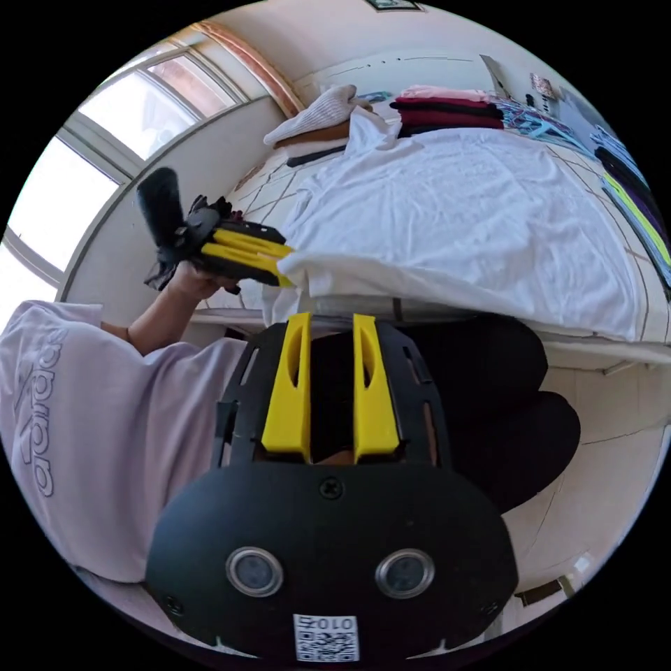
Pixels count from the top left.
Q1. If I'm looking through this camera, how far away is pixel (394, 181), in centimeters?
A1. 32.8

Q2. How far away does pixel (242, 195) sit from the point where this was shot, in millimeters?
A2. 782

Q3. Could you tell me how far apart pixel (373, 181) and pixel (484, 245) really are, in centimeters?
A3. 29.3

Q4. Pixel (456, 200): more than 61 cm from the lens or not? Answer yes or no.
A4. No.

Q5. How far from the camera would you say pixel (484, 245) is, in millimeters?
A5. 223

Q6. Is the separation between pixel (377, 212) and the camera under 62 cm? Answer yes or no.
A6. Yes.

